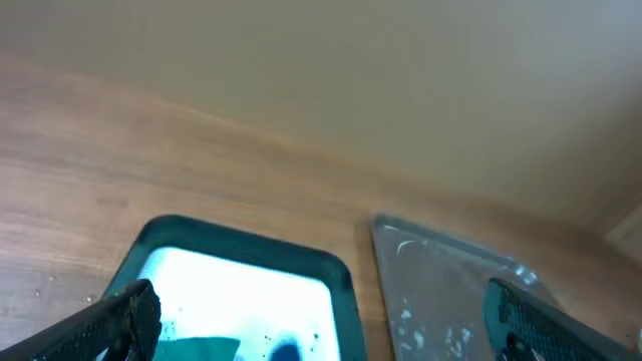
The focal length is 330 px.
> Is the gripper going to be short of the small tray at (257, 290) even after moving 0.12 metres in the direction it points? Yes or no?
yes
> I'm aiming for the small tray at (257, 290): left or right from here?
left
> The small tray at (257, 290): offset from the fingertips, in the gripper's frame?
left: 0.058 metres, then down: 0.147 metres, then forward: 0.151 metres
